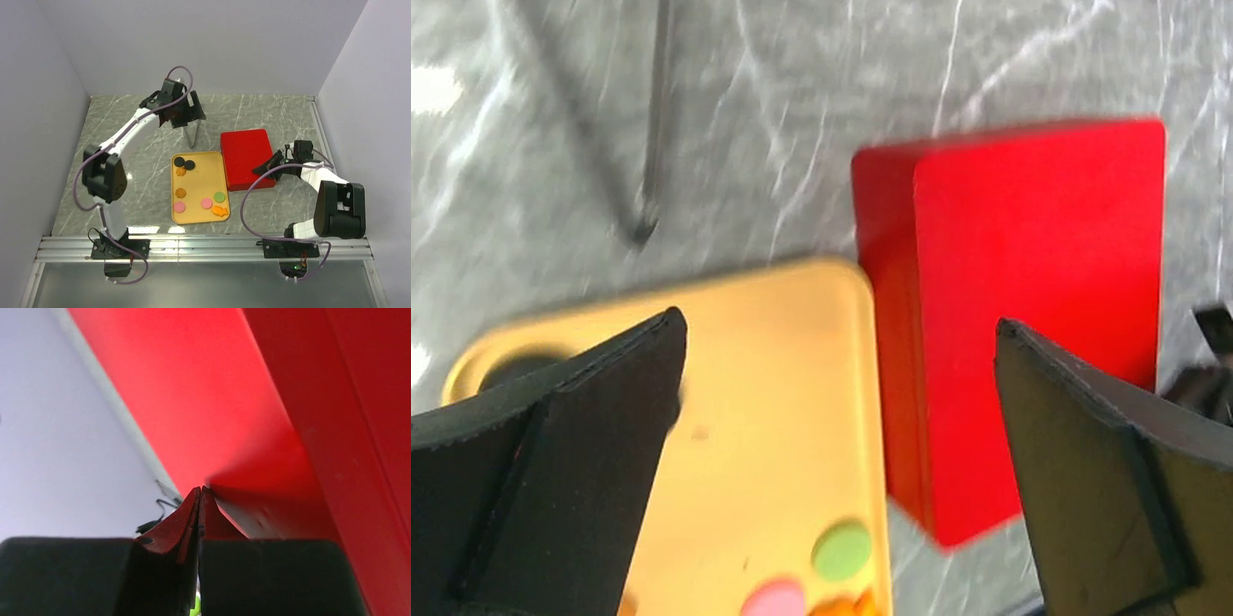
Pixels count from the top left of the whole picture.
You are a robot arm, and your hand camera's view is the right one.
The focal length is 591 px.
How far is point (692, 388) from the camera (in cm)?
32.2
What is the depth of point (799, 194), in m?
0.334
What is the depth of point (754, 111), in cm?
31.1
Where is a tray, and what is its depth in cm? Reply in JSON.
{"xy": [774, 376], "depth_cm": 34.7}
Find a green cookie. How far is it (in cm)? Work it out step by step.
Location: (843, 550)
Opposite edges: (815, 570), (867, 532)
Apparent span = √((867 − 815)² + (570 − 532)²) = 64 px
Physical span ≈ 4.3 cm
Depth = focal length × physical span / apparent span = 591 × 4.3 / 64 = 39.7 cm
